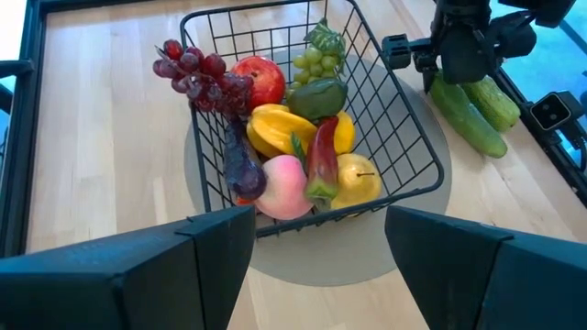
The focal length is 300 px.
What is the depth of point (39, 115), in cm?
43.2
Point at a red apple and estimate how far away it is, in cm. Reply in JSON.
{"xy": [255, 67], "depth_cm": 39.4}
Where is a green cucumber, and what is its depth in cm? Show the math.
Location: (459, 111)
Edge pixels: (453, 128), (476, 109)
Span in pixels = √((476 - 453)² + (128 - 109)²) = 30 px
Physical span ≈ 4.2 cm
Distance from the camera = focal length × physical span / span in pixels = 300 × 4.2 / 30 = 42.0 cm
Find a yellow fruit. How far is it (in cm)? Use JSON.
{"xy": [359, 179], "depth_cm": 32.8}
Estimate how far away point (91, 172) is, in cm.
39.5
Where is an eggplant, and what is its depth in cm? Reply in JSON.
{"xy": [245, 177], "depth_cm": 28.9}
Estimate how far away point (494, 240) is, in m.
0.064
